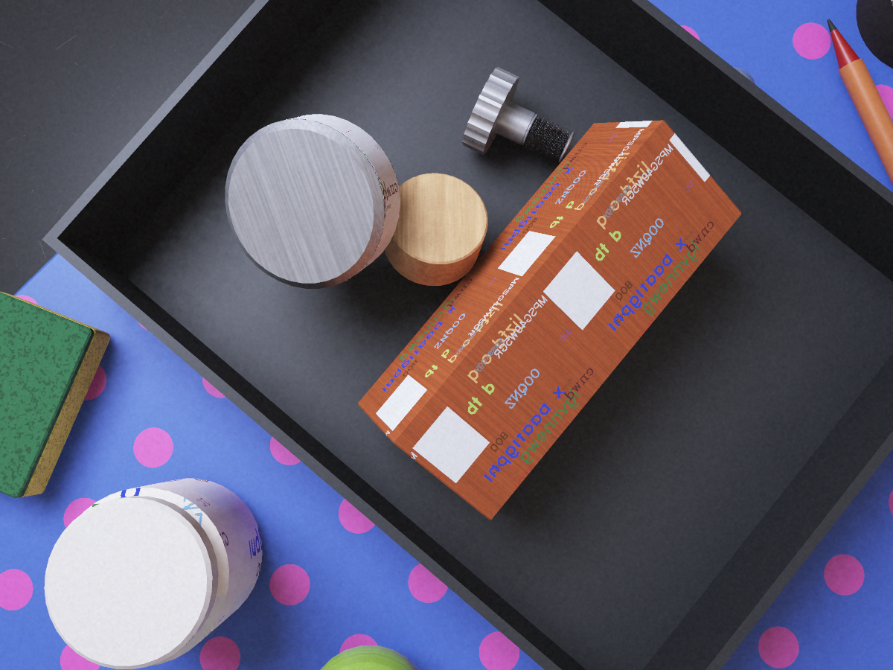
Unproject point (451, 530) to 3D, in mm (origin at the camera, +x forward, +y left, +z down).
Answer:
(518, -3, 113)

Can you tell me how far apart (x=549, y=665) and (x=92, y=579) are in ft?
0.726

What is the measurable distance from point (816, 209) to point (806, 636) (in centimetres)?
24.6

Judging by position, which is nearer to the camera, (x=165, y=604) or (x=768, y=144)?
(x=165, y=604)

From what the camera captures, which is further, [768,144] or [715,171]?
[715,171]

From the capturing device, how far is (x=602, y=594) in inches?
20.24

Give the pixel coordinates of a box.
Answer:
(551, 310)

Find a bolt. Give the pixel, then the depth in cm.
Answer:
(510, 120), 50.8 cm

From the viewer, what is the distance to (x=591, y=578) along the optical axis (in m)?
0.515

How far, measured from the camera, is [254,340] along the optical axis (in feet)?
1.736

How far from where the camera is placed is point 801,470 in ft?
1.700

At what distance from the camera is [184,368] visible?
53.1 cm

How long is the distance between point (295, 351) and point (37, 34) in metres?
1.012

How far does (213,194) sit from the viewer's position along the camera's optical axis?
1.765 feet

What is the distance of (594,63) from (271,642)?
1.284ft

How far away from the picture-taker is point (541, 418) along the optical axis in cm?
45.5

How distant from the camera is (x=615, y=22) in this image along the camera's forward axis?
19.93 inches

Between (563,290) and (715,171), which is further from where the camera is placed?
(715,171)

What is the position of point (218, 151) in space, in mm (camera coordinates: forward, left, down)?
(541, 137, -110)
